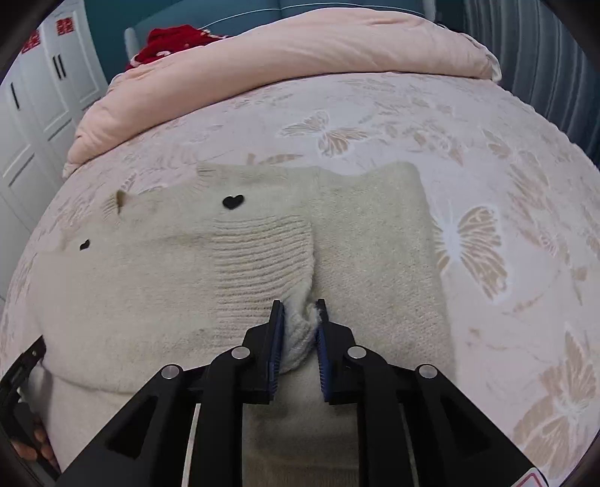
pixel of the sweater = (150, 292)
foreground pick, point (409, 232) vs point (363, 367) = point (363, 367)
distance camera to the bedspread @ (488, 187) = 18.1 cm
